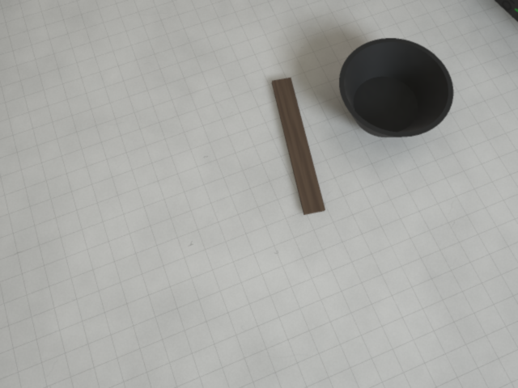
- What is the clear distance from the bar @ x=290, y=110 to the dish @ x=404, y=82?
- 28mm
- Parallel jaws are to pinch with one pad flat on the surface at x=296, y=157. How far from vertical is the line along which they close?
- 0 degrees
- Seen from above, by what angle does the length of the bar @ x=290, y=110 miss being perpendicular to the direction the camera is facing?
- 79 degrees
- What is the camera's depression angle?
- 72 degrees
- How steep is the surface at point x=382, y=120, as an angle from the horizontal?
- 0 degrees
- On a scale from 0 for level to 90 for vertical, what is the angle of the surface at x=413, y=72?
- 65 degrees
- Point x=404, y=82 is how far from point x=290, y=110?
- 72mm
